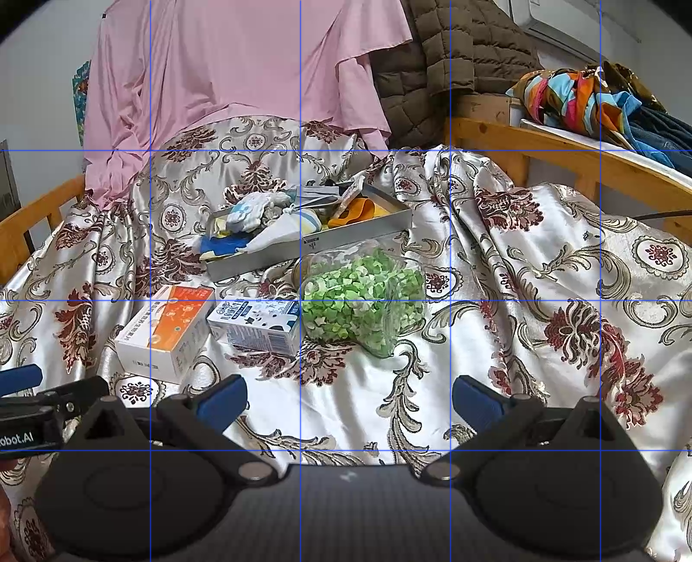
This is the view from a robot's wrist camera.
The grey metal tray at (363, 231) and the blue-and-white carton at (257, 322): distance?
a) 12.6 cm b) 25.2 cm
b)
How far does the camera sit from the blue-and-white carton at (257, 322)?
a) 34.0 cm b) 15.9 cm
a)
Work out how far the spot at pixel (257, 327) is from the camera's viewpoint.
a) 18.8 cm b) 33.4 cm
b)
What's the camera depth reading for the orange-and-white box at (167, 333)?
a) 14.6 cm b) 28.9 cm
b)
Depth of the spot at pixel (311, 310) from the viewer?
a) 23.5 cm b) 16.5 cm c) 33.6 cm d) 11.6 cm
c)
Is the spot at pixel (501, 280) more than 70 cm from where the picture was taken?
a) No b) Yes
a)
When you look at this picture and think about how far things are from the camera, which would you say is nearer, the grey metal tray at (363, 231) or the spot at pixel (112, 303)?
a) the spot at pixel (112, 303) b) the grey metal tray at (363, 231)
a)
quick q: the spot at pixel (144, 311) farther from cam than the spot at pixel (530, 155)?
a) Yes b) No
b)
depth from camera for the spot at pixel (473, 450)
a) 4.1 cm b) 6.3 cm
b)
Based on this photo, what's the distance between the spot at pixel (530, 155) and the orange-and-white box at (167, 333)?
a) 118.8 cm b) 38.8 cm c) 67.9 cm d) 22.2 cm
c)
